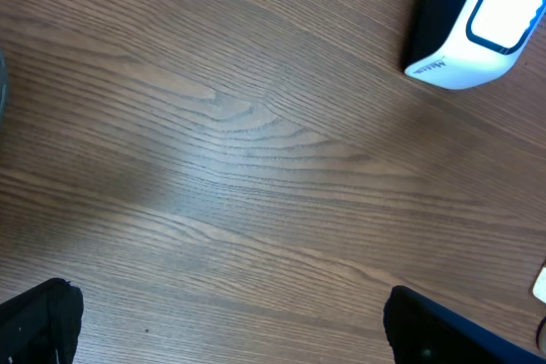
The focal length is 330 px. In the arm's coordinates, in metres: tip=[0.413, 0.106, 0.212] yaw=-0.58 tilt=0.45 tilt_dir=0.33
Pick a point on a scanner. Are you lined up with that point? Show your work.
Scanner: pixel (481, 55)
Spot straight below the gripper: (161, 194)
Offset right in the image ≈ 0.296 m
Offset up in the image ≈ 0.133 m
Image right, in the arm's axes = (cos(yaw), sin(yaw)) = (cos(-0.58), sin(-0.58)) = (0.836, -0.548)
Image up, in the arm's axes = (-sin(yaw), cos(yaw)) = (0.548, 0.836)
Move = offset right × image right + offset up × image up = 0.296 × (0.836, -0.548) + 0.133 × (0.548, 0.836) = (0.320, -0.051) m
New position = tip + move = (0.413, 0.106) + (0.320, -0.051) = (0.733, 0.055) m
Distance to move = √(0.320² + (-0.051)²) = 0.324 m
Lined up (within 0.02 m)? 0.324 ≥ 0.02, so no
